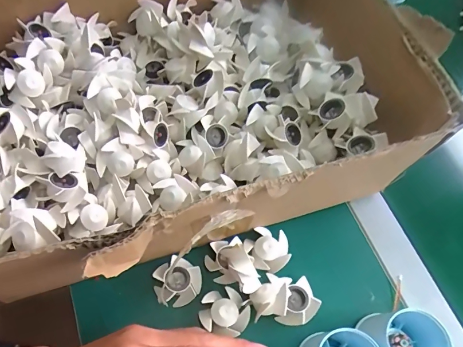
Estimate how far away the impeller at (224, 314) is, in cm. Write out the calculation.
Edges: (198, 313), (250, 313)
Real span ~ 4.8 cm
Apparent span = 250 - 198 = 52 px
Focal length ~ 360 px
Depth = focal length * real span / apparent span = 360 * 4.8 / 52 = 33.2 cm
